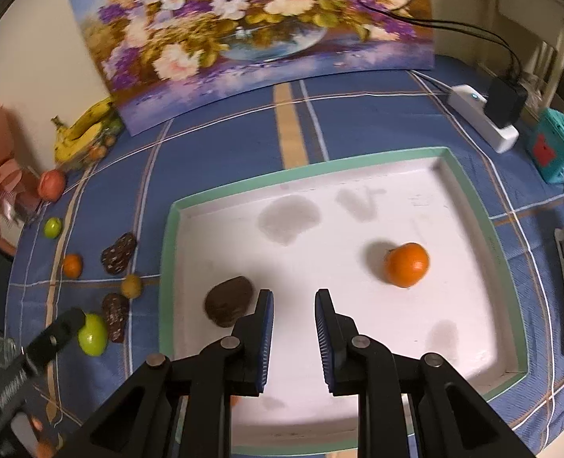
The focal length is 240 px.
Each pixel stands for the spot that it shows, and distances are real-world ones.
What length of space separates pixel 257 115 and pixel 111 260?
0.867 feet

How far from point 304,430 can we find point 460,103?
423mm

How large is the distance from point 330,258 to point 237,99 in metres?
0.30

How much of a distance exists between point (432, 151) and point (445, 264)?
0.11 meters

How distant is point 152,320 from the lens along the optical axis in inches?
8.25

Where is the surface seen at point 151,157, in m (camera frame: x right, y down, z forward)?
(-0.204, -0.111, 0.327)

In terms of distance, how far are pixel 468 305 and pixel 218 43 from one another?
1.492 feet

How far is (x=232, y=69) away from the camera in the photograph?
32.2cm

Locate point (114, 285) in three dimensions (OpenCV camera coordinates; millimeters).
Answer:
(-205, 67, 239)

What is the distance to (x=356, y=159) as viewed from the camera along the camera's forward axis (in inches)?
8.30

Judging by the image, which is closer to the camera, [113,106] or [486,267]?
[486,267]

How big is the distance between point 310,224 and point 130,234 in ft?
0.69

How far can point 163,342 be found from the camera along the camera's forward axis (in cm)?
17.0

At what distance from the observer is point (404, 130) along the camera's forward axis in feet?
0.81

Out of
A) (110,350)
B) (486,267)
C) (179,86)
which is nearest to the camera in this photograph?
(486,267)

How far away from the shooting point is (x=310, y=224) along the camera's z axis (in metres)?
0.22

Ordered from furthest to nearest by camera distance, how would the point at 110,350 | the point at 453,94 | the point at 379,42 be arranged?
the point at 379,42
the point at 453,94
the point at 110,350

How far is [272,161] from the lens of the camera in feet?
0.85

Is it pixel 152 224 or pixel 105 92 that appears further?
pixel 105 92

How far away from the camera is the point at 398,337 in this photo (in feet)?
0.52

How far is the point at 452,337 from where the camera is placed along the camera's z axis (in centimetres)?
14.5

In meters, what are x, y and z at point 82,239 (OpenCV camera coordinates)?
(-0.323, 0.015, 0.292)
